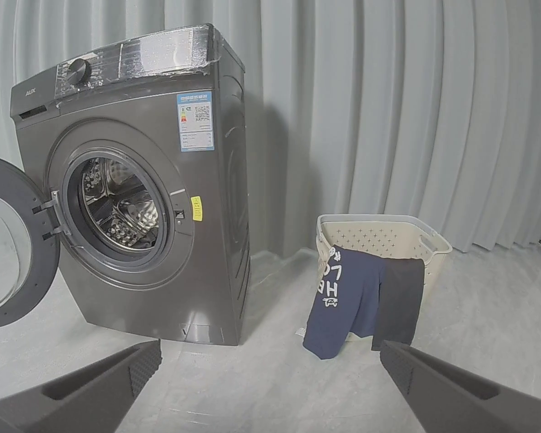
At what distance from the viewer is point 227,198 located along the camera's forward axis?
1.700ft

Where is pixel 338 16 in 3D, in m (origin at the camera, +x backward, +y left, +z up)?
(-0.745, -0.270, 0.786)

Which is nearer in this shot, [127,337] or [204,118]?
[204,118]

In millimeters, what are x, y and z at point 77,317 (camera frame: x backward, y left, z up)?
(-727, 771, -401)

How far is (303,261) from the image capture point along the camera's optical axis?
45.11 inches

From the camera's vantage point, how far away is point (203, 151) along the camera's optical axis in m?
0.439

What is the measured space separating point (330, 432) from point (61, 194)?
0.919 meters

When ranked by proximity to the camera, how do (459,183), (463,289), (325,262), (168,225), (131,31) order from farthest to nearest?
1. (459,183)
2. (463,289)
3. (131,31)
4. (325,262)
5. (168,225)

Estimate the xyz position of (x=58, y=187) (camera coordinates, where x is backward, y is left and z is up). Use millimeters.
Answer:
(-491, 560, 82)

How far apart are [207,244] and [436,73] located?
1.121 m

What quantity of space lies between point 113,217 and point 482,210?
5.908 feet

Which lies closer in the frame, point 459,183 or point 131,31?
point 131,31

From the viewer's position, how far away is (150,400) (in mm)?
498

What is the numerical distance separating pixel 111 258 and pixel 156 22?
949 mm

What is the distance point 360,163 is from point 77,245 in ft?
3.668

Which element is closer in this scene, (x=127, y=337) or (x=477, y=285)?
(x=127, y=337)

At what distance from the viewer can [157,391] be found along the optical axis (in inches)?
20.66

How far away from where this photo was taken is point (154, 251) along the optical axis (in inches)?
21.32

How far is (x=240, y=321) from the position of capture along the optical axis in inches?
28.59

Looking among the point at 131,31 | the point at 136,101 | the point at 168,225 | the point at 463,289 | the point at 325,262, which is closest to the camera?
the point at 136,101

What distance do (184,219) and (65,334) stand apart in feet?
2.437

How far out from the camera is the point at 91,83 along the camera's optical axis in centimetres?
37.2

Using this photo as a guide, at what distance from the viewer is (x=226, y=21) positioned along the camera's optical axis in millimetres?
748
